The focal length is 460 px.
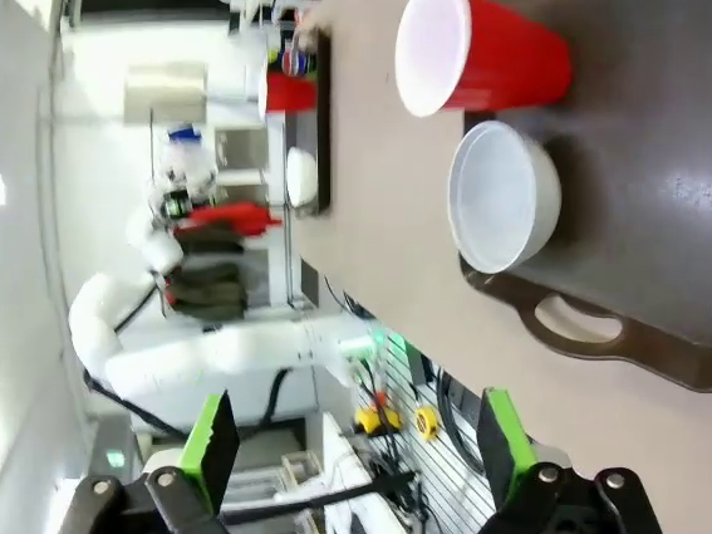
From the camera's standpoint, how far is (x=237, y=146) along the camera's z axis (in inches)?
153.26

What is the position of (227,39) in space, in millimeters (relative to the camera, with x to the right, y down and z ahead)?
(-1122, -2008, 3575)

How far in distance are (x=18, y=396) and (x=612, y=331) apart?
3410 mm

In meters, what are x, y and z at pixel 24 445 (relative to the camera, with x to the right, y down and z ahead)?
(-2.306, 1.234, 2.403)

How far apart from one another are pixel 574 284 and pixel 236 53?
158.02 inches

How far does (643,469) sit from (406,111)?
1.559 ft

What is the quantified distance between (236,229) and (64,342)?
1.928m

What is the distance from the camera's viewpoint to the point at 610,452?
11.28 inches

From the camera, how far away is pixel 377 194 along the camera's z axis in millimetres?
663

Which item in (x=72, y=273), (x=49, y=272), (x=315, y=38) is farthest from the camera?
(x=72, y=273)

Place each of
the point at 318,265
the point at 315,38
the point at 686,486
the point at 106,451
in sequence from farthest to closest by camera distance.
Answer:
the point at 106,451, the point at 318,265, the point at 315,38, the point at 686,486

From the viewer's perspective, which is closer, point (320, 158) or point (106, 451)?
point (320, 158)

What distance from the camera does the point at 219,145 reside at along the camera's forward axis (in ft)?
12.525

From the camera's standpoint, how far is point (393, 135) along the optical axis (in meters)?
0.595

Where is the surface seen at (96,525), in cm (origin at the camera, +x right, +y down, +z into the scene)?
(-5.8, 5.8, 7.9)

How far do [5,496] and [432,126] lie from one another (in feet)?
10.227

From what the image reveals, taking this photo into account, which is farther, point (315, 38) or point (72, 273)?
point (72, 273)

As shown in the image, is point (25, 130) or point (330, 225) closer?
point (330, 225)

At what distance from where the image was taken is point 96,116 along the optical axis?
10.885 feet

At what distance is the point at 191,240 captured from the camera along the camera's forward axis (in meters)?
3.882

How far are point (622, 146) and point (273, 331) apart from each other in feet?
3.026

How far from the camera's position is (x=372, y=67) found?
2.092 feet

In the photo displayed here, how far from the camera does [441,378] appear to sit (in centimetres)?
76.6
